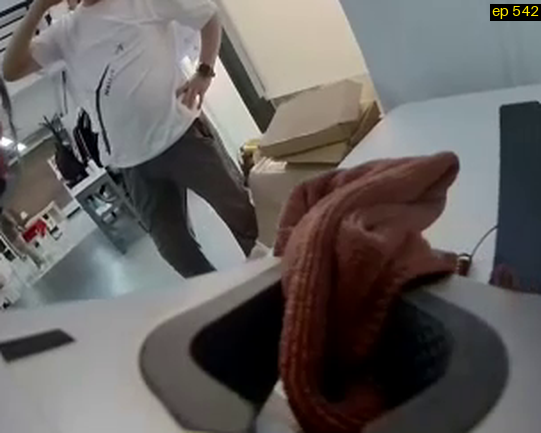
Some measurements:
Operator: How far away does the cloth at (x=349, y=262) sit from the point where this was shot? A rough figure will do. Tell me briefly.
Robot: The depth is 8 centimeters.
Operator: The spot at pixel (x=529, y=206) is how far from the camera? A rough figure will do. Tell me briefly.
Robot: About 17 centimeters from the camera.
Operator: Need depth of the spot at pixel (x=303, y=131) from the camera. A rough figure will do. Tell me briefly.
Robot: 62 centimeters, roughly.
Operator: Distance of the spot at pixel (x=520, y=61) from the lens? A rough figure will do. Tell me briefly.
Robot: Somewhere near 34 centimeters.
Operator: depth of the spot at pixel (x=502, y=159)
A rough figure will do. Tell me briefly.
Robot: I'd say 19 centimeters.
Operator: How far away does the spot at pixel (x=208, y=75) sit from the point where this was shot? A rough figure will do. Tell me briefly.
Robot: Roughly 81 centimeters.
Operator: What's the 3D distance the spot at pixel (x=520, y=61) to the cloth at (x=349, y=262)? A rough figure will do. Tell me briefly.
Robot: ~63 centimeters
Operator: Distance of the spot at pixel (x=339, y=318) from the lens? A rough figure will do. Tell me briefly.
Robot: 9 centimeters, roughly.
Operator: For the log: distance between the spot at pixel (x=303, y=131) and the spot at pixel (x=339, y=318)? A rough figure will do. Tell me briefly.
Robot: Best guess: 58 centimeters.
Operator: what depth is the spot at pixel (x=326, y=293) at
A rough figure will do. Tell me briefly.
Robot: Estimated at 8 centimeters.
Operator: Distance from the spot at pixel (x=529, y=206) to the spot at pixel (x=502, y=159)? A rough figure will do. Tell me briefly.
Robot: Best guess: 5 centimeters.
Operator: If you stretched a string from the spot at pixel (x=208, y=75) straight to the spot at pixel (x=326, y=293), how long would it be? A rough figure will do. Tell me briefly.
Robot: About 90 centimeters apart.
